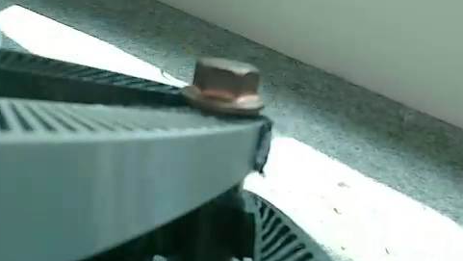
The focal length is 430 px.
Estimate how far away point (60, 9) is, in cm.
53.8
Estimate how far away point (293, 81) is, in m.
0.470
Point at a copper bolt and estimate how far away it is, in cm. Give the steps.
Location: (226, 86)
Endpoints: (193, 82), (258, 90)
Apparent size = √((258 − 193)² + (90 − 82)²) = 65 px
True size ≈ 1.6 cm
Distance = focal length × true size / apparent size = 430 × 1.6 / 65 = 10.6 cm
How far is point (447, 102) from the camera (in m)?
0.440
